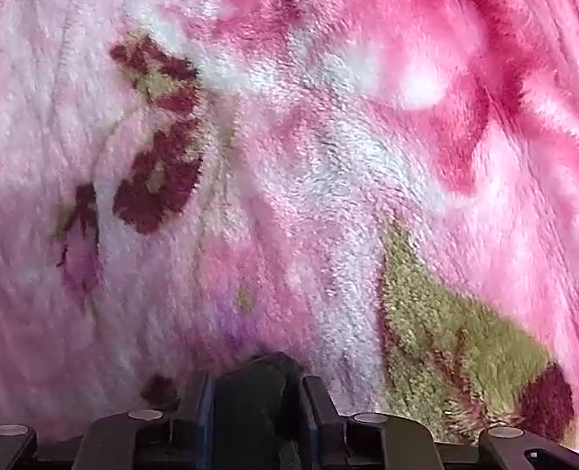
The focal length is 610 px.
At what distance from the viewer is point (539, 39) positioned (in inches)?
6.04

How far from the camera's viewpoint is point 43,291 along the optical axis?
28.6 centimetres

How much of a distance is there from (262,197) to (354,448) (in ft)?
0.365

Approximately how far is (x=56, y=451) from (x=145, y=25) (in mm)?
174

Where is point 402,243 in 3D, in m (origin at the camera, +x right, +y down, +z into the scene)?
(0.032, 0.002, 0.171)

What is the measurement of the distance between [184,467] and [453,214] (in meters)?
0.105

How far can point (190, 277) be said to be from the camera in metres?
0.221

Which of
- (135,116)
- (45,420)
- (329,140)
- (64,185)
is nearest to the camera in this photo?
(329,140)

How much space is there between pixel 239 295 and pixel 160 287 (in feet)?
0.132

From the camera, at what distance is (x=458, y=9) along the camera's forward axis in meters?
0.158

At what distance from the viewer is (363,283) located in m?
0.179

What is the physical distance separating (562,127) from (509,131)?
0.050 feet

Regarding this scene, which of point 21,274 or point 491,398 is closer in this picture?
point 491,398

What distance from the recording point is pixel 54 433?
0.301 meters

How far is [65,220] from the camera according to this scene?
0.265 m

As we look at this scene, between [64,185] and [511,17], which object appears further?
[64,185]

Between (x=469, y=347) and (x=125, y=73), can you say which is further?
(x=125, y=73)

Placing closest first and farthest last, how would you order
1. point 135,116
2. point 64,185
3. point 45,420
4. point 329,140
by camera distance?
point 329,140 → point 135,116 → point 64,185 → point 45,420

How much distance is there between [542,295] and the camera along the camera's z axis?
0.155 metres

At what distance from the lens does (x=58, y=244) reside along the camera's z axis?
27.1 centimetres

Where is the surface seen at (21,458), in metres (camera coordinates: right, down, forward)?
(-0.038, 0.033, 0.078)

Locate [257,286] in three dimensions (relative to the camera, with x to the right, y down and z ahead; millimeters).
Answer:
(-11, 17, 203)

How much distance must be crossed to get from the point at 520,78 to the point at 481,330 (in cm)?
7.0
